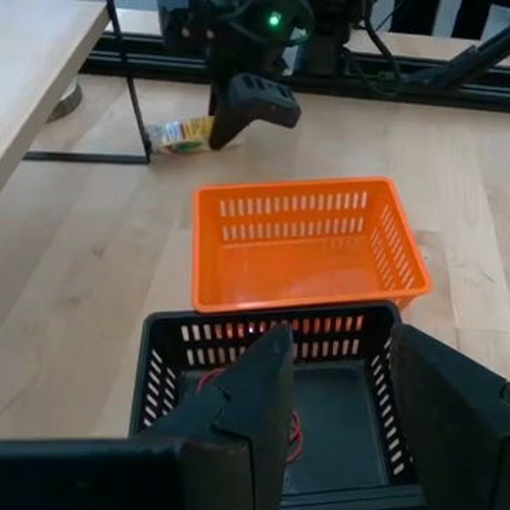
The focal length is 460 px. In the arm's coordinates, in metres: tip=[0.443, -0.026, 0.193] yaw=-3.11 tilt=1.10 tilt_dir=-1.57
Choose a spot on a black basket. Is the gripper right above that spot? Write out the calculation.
Black basket: pixel (339, 415)
Going straight down, the gripper lands: below the image
Offset right in the image ~ 0.028 m
Offset up in the image ~ 0.067 m
Image right, in the arm's axes = (cos(yaw), sin(yaw)) = (cos(-3.11), sin(-3.11)) = (-1.000, -0.032)
Image up, in the arm's axes = (-sin(yaw), cos(yaw)) = (0.032, -1.000)
Move = offset right * image right + offset up * image up = 0.028 * (-1.000, -0.032) + 0.067 * (0.032, -1.000) = (-0.026, -0.068) m
Goal = tip + move = (0.443, -0.026) + (-0.026, -0.068) = (0.417, -0.094) m
Length of the move = sqrt((-0.026)**2 + (-0.068)**2) = 0.073 m
Lined up (within 0.02 m)? 0.073 >= 0.02, so no
